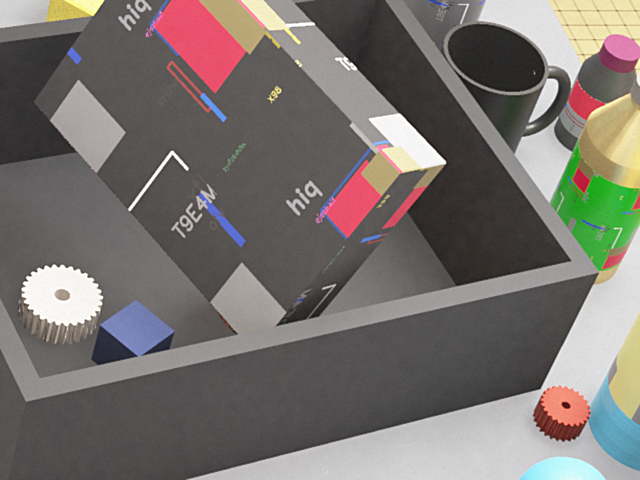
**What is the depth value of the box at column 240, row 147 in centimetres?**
124 cm

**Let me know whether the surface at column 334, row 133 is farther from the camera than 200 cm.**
no

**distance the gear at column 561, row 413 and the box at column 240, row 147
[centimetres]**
30 cm

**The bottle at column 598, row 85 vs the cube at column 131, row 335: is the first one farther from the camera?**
yes

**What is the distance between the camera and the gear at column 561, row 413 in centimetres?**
137 cm

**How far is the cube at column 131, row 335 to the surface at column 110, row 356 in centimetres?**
2 cm

